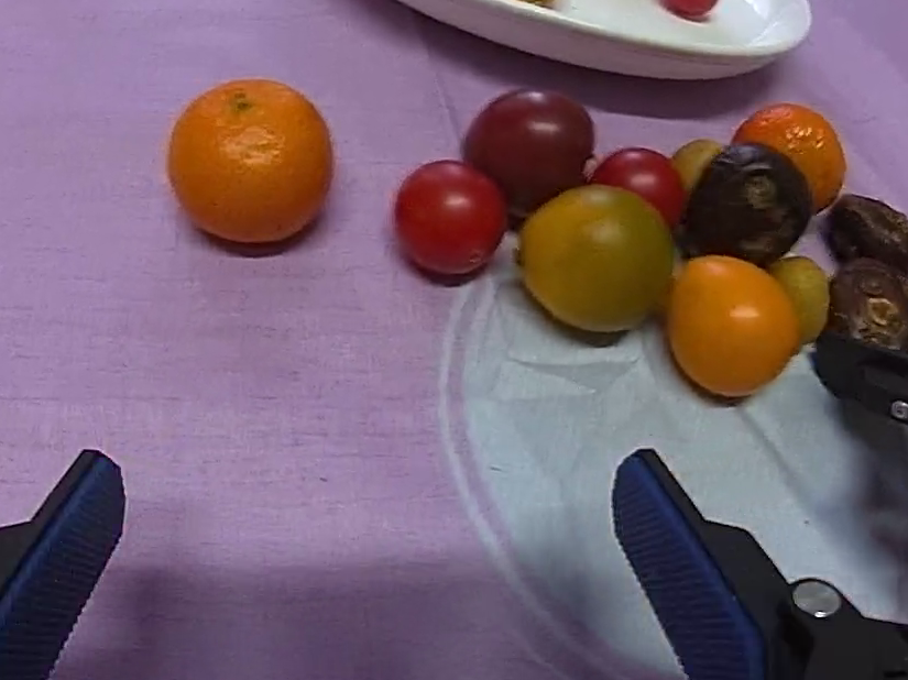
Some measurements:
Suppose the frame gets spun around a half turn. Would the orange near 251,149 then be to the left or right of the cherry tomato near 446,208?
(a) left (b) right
b
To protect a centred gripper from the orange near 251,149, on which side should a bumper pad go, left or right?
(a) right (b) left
b
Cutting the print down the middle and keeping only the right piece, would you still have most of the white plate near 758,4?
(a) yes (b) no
a
